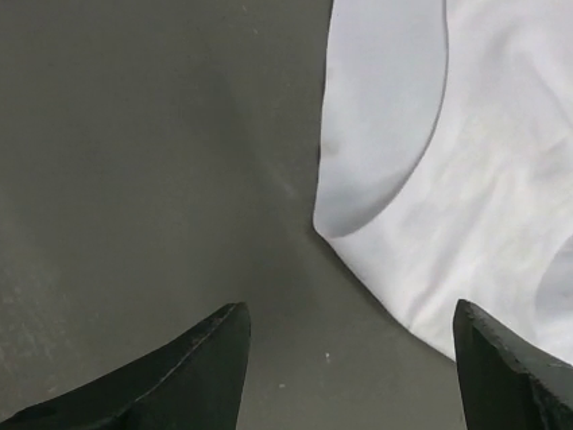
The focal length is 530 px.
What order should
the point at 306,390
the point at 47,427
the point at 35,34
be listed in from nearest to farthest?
1. the point at 47,427
2. the point at 35,34
3. the point at 306,390

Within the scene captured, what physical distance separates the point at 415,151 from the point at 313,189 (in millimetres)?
44

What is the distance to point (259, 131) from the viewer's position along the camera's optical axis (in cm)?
19.8

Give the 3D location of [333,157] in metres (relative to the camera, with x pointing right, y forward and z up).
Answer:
(0.018, 0.203, 0.022)

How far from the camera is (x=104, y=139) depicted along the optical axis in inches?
7.46

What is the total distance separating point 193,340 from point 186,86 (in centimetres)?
10.8

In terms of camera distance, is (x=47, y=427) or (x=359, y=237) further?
(x=359, y=237)

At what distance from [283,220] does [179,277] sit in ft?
0.14

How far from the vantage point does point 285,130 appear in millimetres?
200

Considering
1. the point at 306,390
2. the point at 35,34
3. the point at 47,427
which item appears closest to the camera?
the point at 47,427

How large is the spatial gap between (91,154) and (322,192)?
0.08 m

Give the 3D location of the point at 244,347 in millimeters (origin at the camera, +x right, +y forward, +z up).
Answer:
(-11, 144, -36)

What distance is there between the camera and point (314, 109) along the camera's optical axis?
20.1 centimetres

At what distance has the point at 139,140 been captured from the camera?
0.629ft

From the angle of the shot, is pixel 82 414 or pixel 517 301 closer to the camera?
pixel 82 414

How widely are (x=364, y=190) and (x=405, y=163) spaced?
0.02 m

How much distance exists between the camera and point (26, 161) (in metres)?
0.19

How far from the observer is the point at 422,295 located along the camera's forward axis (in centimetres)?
21.1

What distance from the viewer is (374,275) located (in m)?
0.21

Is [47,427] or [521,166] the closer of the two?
[47,427]

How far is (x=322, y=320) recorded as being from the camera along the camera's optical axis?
20.6 cm

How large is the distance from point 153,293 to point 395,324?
0.314ft

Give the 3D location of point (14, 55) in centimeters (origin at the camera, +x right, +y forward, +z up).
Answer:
(-8.8, 18.4, 5.1)
